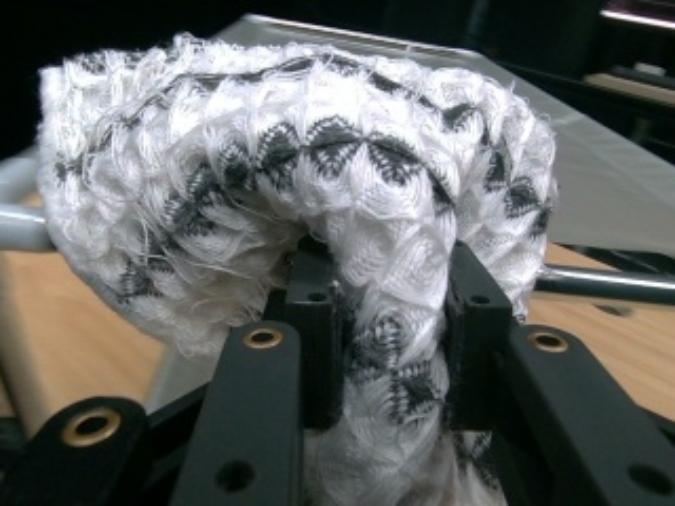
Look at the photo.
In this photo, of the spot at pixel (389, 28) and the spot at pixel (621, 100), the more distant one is the spot at pixel (389, 28).
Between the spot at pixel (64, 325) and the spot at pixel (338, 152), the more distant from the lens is the spot at pixel (64, 325).
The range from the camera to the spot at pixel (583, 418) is 5.5 centimetres.
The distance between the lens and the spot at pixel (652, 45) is 136.8 centimetres.
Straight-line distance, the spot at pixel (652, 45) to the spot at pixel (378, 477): 173.5 centimetres.
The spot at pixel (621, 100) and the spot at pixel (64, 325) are 121.5 centimetres apart.
